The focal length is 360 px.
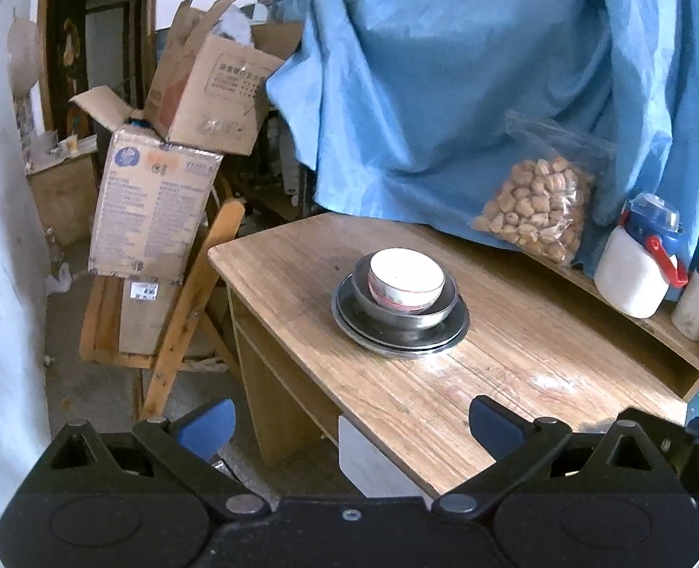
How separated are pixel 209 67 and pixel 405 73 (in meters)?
0.321

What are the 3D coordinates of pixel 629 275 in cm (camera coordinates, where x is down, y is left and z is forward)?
(-1.9, -35.8, 36.6)

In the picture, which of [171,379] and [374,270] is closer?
[374,270]

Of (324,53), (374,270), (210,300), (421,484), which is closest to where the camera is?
(421,484)

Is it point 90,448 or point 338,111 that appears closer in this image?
point 90,448

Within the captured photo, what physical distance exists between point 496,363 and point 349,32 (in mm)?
564

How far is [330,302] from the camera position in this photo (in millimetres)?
470

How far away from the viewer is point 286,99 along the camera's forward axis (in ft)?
1.732

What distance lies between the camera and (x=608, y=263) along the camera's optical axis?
40.1 centimetres

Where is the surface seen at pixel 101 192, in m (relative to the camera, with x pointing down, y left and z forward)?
(-0.171, 0.434, 0.520)

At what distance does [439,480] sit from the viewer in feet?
0.914

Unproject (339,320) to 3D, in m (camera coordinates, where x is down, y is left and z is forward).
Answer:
(0.040, 0.011, 0.405)

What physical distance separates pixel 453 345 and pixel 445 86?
1.362ft

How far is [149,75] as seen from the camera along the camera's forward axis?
295.3 cm

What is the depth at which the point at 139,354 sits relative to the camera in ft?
2.504

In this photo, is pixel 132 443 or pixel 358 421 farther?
pixel 358 421

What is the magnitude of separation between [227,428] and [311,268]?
418mm

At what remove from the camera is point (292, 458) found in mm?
991

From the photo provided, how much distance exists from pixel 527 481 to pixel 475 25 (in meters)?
0.565

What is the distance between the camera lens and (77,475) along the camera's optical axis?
0.172 feet

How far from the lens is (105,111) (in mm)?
505

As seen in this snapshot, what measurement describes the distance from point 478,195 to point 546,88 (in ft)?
0.767

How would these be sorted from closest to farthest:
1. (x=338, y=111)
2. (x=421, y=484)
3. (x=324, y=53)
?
(x=421, y=484), (x=324, y=53), (x=338, y=111)
